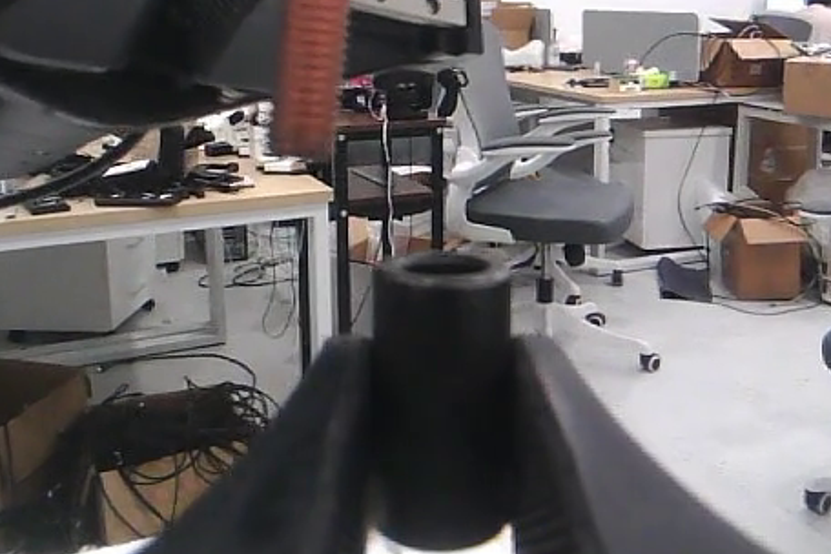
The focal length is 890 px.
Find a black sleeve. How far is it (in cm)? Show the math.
Pixel: (441, 297)
Edges: (442, 252), (442, 551)
Size in the image = 551 - 252 = 299 px
True size ≈ 3.4 cm
Distance from the camera = focal length × true size / size in the image = 890 × 3.4 / 299 = 10.1 cm
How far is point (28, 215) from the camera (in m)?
1.550
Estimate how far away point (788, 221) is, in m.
3.114
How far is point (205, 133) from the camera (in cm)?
188.4
